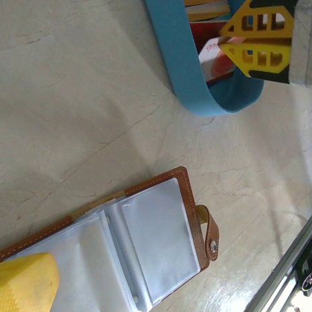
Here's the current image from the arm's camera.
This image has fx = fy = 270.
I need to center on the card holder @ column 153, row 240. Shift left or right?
Left

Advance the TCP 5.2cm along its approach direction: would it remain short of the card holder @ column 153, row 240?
Yes

